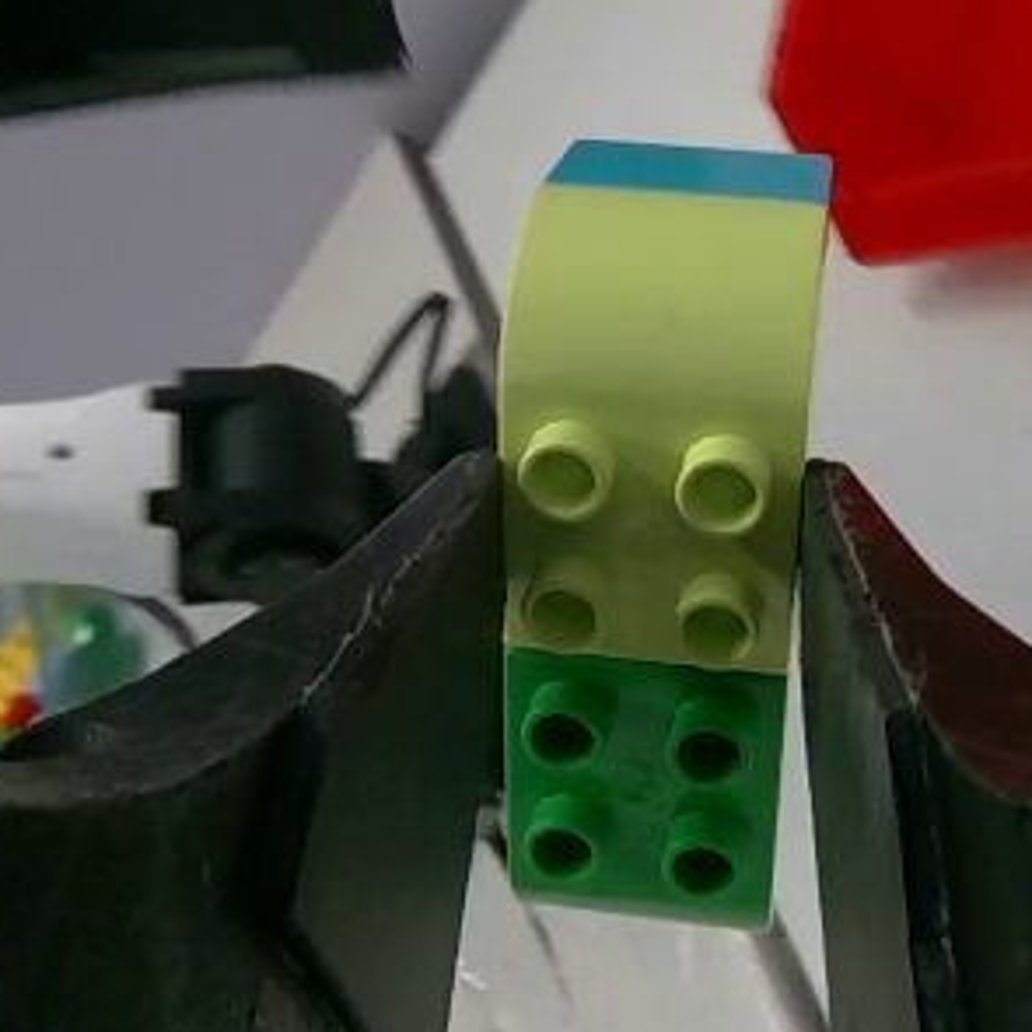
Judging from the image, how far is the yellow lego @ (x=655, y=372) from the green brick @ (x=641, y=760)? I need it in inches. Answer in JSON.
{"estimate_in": 1.8}

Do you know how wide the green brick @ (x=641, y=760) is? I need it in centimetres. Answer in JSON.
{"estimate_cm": 3.0}

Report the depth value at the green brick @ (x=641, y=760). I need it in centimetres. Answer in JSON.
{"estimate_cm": 15.5}

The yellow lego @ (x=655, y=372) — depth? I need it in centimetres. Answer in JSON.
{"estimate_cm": 14.1}

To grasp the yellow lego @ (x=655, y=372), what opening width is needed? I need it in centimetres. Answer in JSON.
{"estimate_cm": 3.1}

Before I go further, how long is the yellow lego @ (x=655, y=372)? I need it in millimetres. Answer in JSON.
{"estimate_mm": 58}

